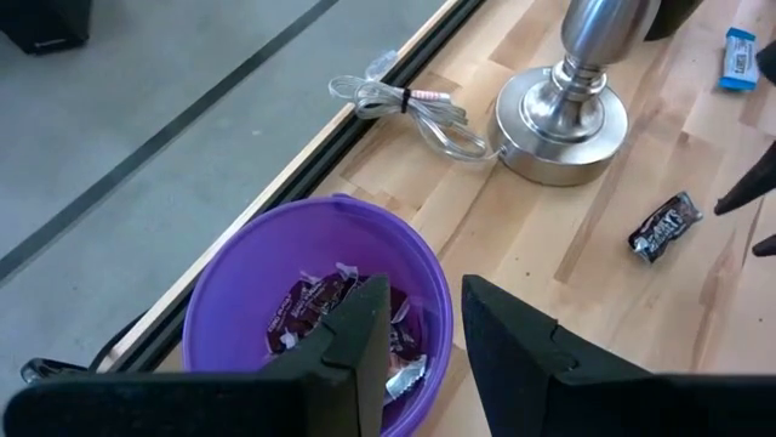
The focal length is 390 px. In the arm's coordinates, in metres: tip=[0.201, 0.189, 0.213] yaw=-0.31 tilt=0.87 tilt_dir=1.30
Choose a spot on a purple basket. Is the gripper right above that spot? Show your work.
Purple basket: pixel (313, 232)
Going straight down, the gripper lands at: (423, 371)
Offset right in the picture ≈ -0.070 m
Offset up in the picture ≈ 0.089 m
Picture right, in the arm's axes = (cos(yaw), sin(yaw)) = (cos(-0.31), sin(-0.31)) = (0.952, -0.305)
Picture up, in the arm's axes = (-sin(yaw), cos(yaw)) = (0.305, 0.952)
Move = offset right · picture right + offset up · picture up = -0.070 · (0.952, -0.305) + 0.089 · (0.305, 0.952) = (-0.039, 0.106) m
New position = tip + move = (0.201, 0.189) + (-0.039, 0.106) = (0.162, 0.295) m
Length of the move = √((-0.039)² + 0.106²) = 0.113 m
Lined up (within 0.02 m)? 0.113 ≥ 0.02, so no
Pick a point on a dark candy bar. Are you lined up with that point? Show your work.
Dark candy bar: pixel (669, 222)
Going straight down, the gripper lands at: (423, 371)
Offset right in the picture ≈ 0.222 m
Offset up in the picture ≈ 0.129 m
Picture right, in the arm's axes = (cos(yaw), sin(yaw)) = (cos(-0.31), sin(-0.31)) = (0.952, -0.305)
Picture up, in the arm's axes = (-sin(yaw), cos(yaw)) = (0.305, 0.952)
Move = offset right · picture right + offset up · picture up = 0.222 · (0.952, -0.305) + 0.129 · (0.305, 0.952) = (0.251, 0.055) m
New position = tip + move = (0.201, 0.189) + (0.251, 0.055) = (0.452, 0.244) m
Length of the move = √(0.251² + 0.055²) = 0.257 m
Lined up (within 0.02 m)? 0.257 ≥ 0.02, so no
